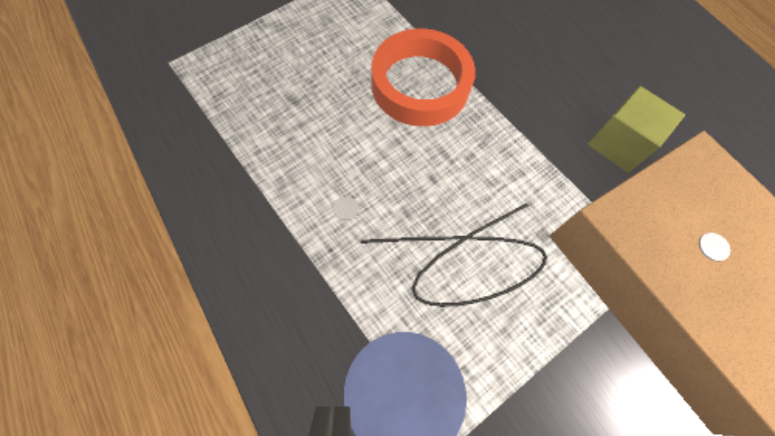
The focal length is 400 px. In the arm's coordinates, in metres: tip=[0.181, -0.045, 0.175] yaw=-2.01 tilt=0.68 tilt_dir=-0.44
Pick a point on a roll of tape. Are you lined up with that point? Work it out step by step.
Roll of tape: pixel (423, 48)
Spot straight below the gripper: (351, 406)
Error right in the image: about 0.066 m
Error up in the image: about 0.344 m
Image right, in the arm's axes = (cos(yaw), sin(yaw)) = (cos(-2.01), sin(-2.01)) = (-0.425, -0.905)
Image up, in the arm's axes = (-sin(yaw), cos(yaw)) = (0.905, -0.425)
Move = error right * image right + error up * image up = 0.066 * (-0.425, -0.905) + 0.344 * (0.905, -0.425) = (0.283, -0.206) m
Goal = tip + move = (0.181, -0.045) + (0.283, -0.206) = (0.464, -0.251) m
Length of the move = sqrt(0.283^2 + (-0.206)^2) = 0.350 m
Lined up (within 0.02 m)? 0.350 >= 0.02, so no
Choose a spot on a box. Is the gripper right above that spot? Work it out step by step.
Box: pixel (735, 311)
Spot straight below the gripper: (351, 406)
Error right in the image: about 0.268 m
Error up in the image: about 0.065 m
Image right, in the arm's axes = (cos(yaw), sin(yaw)) = (cos(-2.01), sin(-2.01)) = (-0.425, -0.905)
Image up, in the arm's axes = (-sin(yaw), cos(yaw)) = (0.905, -0.425)
Move = error right * image right + error up * image up = 0.268 * (-0.425, -0.905) + 0.065 * (0.905, -0.425) = (-0.055, -0.270) m
Goal = tip + move = (0.181, -0.045) + (-0.055, -0.270) = (0.126, -0.315) m
Length of the move = sqrt((-0.055)^2 + (-0.270)^2) = 0.276 m
Lined up (within 0.02 m)? 0.276 >= 0.02, so no
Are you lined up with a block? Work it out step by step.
Block: pixel (636, 129)
Spot straight below the gripper: (351, 406)
Error right in the image: about 0.241 m
Error up in the image: about 0.224 m
Image right, in the arm's axes = (cos(yaw), sin(yaw)) = (cos(-2.01), sin(-2.01)) = (-0.425, -0.905)
Image up, in the arm's axes = (-sin(yaw), cos(yaw)) = (0.905, -0.425)
Move = error right * image right + error up * image up = 0.241 * (-0.425, -0.905) + 0.224 * (0.905, -0.425) = (0.100, -0.313) m
Goal = tip + move = (0.181, -0.045) + (0.100, -0.313) = (0.281, -0.358) m
Length of the move = sqrt(0.100^2 + (-0.313)^2) = 0.329 m
Lined up (within 0.02 m)? 0.329 >= 0.02, so no
